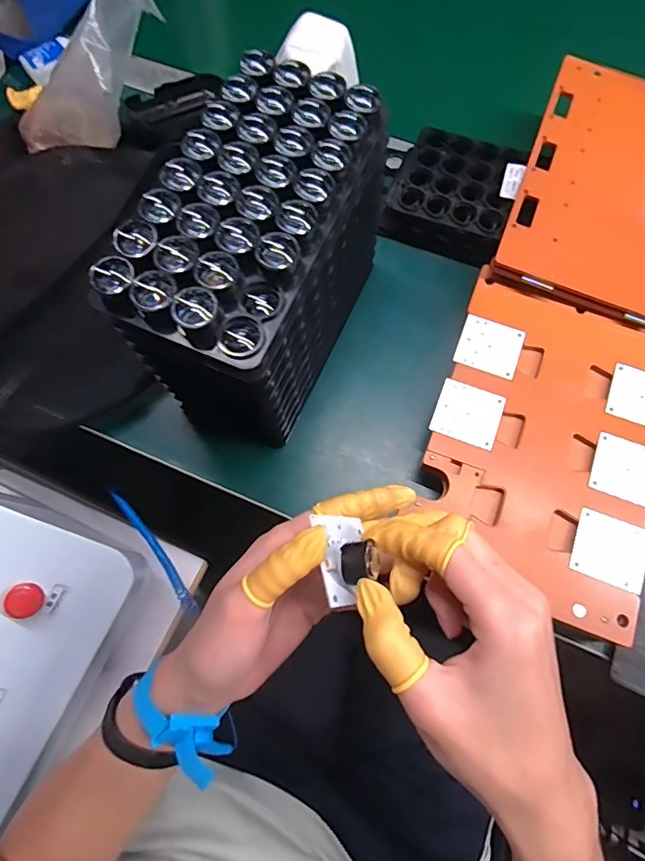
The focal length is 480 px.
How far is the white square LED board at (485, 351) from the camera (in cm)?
38.1
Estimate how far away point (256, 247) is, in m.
0.294
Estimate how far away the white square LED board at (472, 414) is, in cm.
36.2
